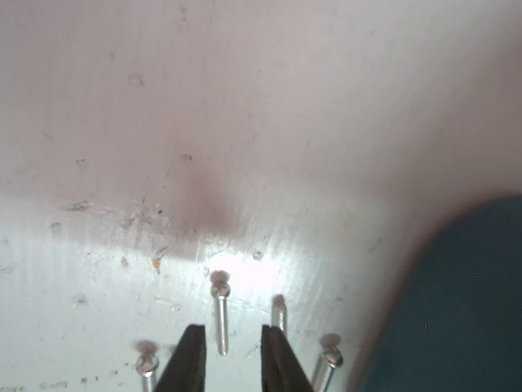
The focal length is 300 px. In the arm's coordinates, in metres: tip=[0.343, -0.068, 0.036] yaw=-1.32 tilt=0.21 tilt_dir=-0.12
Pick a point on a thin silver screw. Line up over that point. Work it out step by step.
Thin silver screw: at (219, 291)
Going straight down, the gripper lands at: (225, 287)
Offset right in the picture ≈ -0.002 m
Offset up in the picture ≈ -0.001 m
Picture right, in the arm's axes = (cos(yaw), sin(yaw)) = (cos(-1.32), sin(-1.32)) = (0.248, -0.969)
Picture up, in the arm's axes = (-sin(yaw), cos(yaw)) = (0.969, 0.248)
Move = offset right × picture right + offset up × picture up = -0.002 × (0.248, -0.969) + (-0.001) × (0.969, 0.248) = (-0.001, 0.002) m
New position = tip + move = (0.343, -0.068) + (-0.001, 0.002) = (0.342, -0.066) m
Length of the move = √((-0.001)² + 0.002²) = 0.002 m
Lined up before the move (within 0.02 m)? 0.002 < 0.02, so yes
